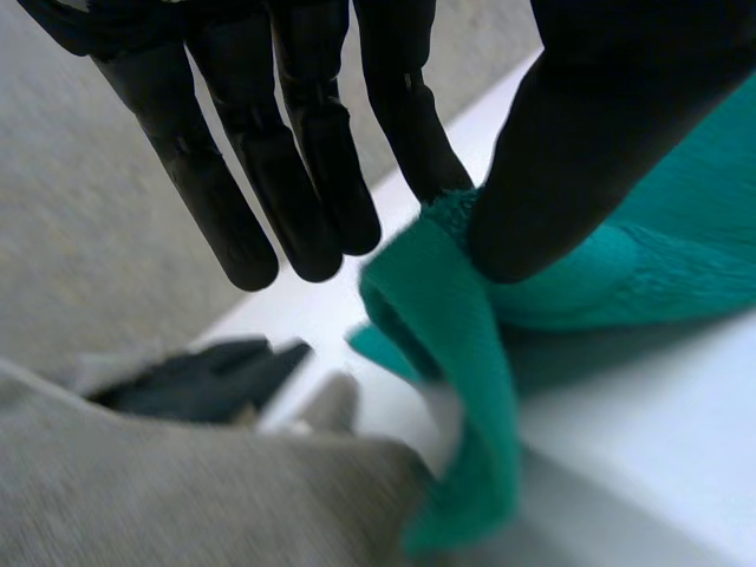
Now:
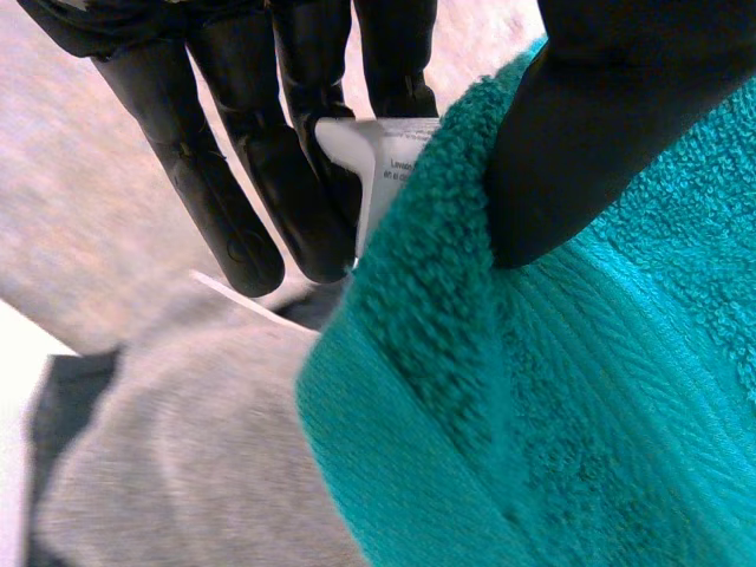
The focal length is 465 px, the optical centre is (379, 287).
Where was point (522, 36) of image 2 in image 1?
hidden
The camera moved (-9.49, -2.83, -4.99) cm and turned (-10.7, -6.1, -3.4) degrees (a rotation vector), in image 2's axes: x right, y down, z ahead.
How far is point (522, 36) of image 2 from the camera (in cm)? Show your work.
In image 1: hidden, so can't triangulate
Depth by eye ~ 71.1 cm
